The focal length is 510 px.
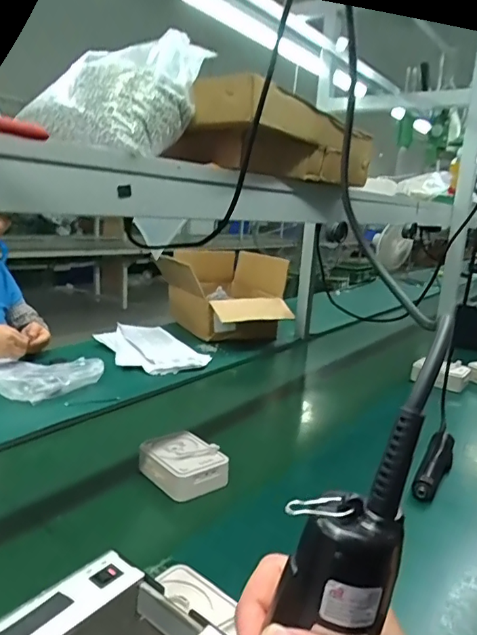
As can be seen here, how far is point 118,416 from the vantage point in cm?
103.0

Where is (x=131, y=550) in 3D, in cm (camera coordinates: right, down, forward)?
(-14.9, 32.4, 70.4)

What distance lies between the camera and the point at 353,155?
2.465 ft

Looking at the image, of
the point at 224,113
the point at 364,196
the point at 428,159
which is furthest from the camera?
the point at 428,159

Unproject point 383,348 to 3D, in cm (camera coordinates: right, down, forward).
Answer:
(44.3, 9.7, 155.1)

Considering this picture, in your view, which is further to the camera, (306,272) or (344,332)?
(344,332)

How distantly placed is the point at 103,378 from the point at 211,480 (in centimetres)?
49.0

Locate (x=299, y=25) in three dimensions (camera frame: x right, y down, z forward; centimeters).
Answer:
(12.4, -59.2, 102.4)

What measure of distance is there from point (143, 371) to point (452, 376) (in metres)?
0.758

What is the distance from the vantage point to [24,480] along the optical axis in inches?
33.00

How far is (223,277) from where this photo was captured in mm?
1930

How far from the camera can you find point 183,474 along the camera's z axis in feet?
2.425

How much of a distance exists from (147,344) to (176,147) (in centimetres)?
84.9

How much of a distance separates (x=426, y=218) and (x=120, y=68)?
88.3 cm

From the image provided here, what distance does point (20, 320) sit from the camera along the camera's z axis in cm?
146.4

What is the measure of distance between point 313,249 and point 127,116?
1099mm

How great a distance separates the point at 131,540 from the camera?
2.351ft

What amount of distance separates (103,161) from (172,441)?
0.518 m

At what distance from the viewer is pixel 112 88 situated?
47.1cm

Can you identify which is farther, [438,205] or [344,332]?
[344,332]

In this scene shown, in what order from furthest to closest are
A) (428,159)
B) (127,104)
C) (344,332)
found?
(344,332) → (428,159) → (127,104)

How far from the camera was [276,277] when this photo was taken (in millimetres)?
1740

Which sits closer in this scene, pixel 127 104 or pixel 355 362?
pixel 127 104
